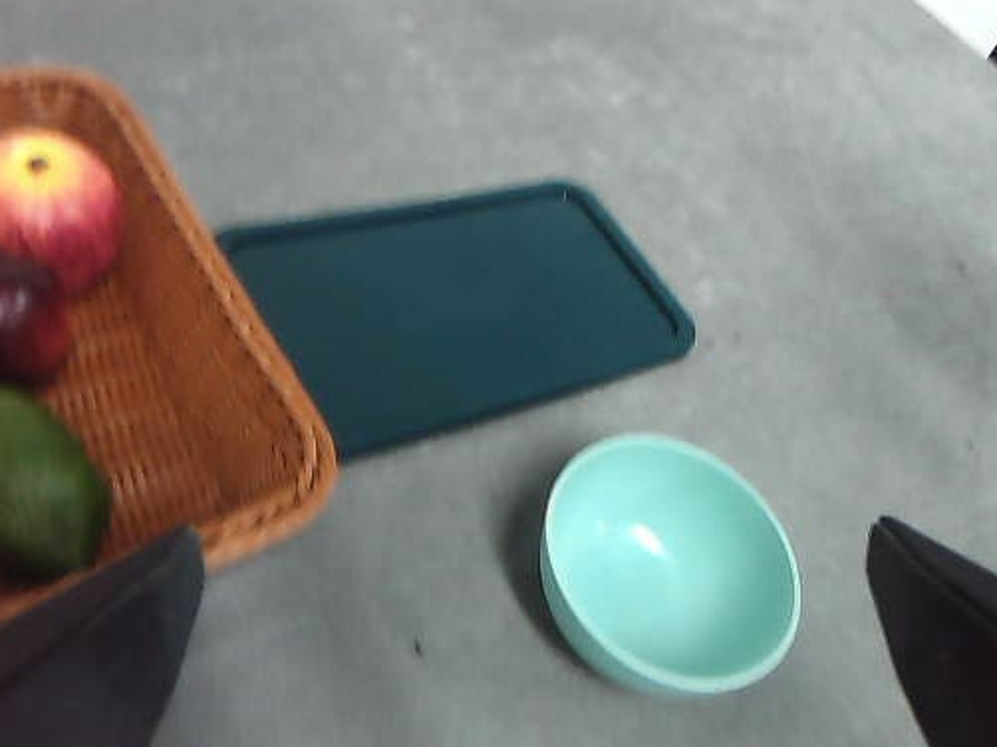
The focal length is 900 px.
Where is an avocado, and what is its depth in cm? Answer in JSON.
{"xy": [18, 489], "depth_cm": 32.6}
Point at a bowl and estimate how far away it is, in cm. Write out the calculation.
Location: (672, 589)
Opposite edges: (670, 440), (670, 694)
Size in pixels = 694 - 440 = 254 px
True size ~ 11.9 cm
Distance = focal length * true size / size in pixels = 900 * 11.9 / 254 = 42.2 cm
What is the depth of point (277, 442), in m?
0.380
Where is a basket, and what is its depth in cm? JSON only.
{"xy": [177, 390], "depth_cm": 42.2}
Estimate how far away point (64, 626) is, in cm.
9.4
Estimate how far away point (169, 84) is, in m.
0.588
